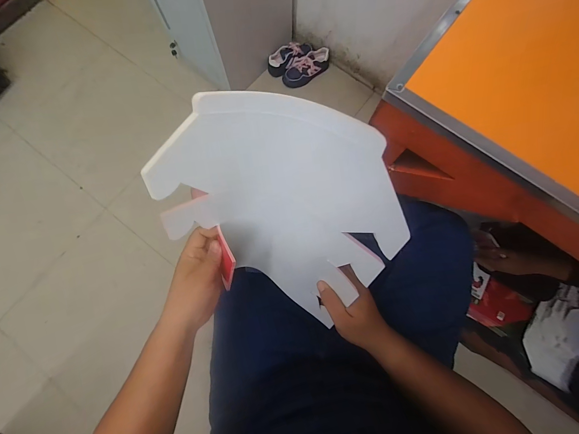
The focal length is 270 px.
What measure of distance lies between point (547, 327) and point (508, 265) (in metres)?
0.320

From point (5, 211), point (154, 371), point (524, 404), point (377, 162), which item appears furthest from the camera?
point (5, 211)

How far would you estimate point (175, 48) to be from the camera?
48.77 inches

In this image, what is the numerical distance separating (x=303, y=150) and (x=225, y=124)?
0.077 meters

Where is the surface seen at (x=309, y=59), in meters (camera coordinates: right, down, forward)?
(0.092, -0.724, 1.256)

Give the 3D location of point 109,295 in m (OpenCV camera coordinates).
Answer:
(-0.763, 0.331, 1.158)

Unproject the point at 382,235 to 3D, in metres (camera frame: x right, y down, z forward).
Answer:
(0.096, 0.019, 0.282)

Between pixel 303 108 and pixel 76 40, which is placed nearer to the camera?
pixel 303 108

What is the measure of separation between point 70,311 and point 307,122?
1346mm

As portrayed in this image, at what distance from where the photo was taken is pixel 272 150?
27.4 centimetres

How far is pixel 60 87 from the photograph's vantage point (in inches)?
52.57

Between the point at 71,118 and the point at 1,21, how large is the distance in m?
0.743

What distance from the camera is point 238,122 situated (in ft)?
0.828

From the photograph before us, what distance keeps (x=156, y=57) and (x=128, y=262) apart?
0.977m

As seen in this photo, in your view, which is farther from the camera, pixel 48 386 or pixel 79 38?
pixel 79 38

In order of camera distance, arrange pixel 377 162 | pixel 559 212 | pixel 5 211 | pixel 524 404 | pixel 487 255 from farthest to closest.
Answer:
pixel 5 211, pixel 524 404, pixel 487 255, pixel 559 212, pixel 377 162

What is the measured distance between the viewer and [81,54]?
4.570 feet

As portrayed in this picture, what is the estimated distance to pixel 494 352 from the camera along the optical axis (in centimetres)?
90.7

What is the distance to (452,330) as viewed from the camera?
0.467 metres

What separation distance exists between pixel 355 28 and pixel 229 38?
0.544 m

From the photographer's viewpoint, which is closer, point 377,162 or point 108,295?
point 377,162

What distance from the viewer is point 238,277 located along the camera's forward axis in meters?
0.539

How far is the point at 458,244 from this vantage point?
1.533ft
